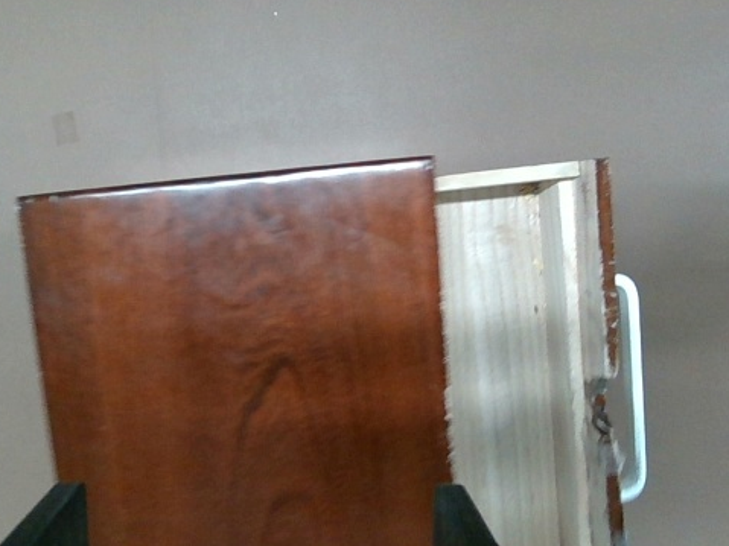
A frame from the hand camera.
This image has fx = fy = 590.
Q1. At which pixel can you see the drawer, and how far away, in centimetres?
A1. x=515, y=359, 44.4 cm

